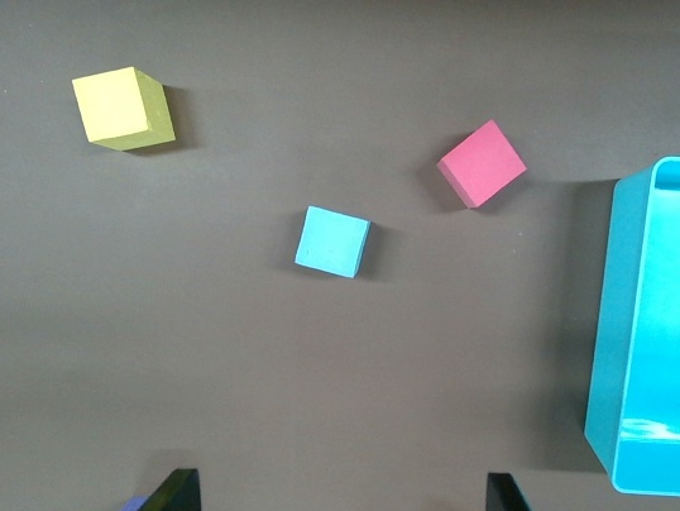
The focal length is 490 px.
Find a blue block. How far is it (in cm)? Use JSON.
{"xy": [333, 237], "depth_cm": 48.9}
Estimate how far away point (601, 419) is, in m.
0.518
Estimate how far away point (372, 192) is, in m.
0.537
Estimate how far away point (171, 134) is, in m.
0.527
